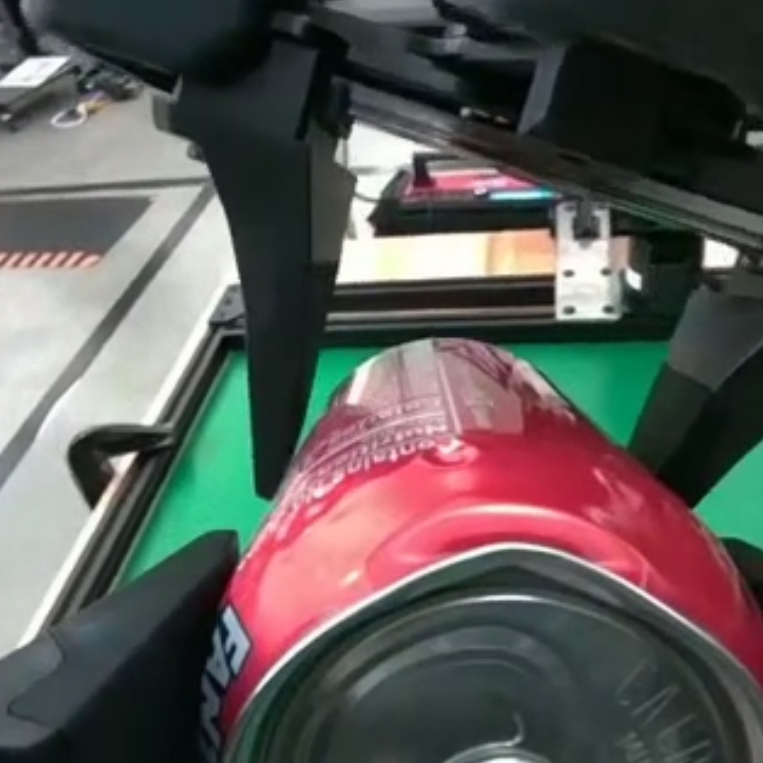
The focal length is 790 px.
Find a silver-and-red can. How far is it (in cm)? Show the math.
Location: (489, 679)
Opposite edges: (227, 601), (752, 601)
Apparent size = 752 - 227 = 525 px
Real size: about 5.4 cm
Distance = focal length * real size / apparent size = 790 * 5.4 / 525 = 8.1 cm
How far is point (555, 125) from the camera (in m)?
0.13
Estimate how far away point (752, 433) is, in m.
0.15
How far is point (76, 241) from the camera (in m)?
2.72
